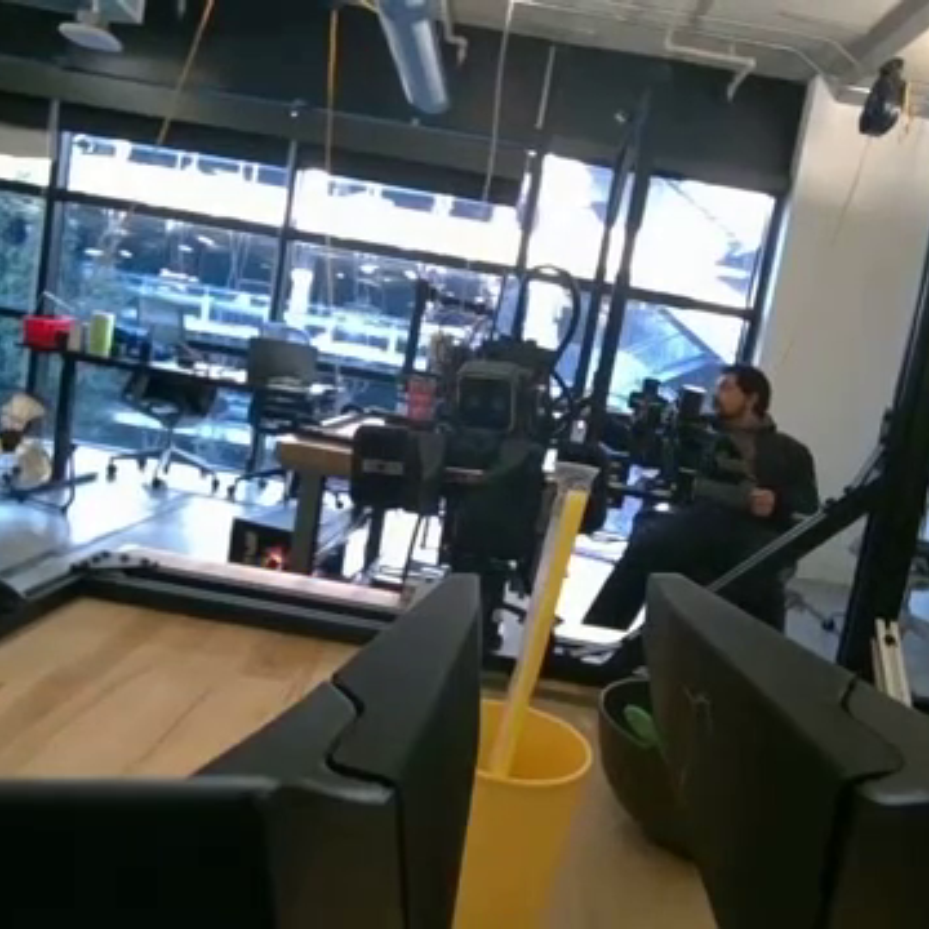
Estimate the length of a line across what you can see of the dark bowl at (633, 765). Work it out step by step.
Actual size: about 10.6 cm
Edges: (616, 685), (653, 841)
Size in the image = sqrt((653 - 616)^2 + (841 - 685)^2) = 160 px
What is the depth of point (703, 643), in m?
0.084
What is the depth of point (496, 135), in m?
4.587
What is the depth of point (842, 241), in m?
4.304
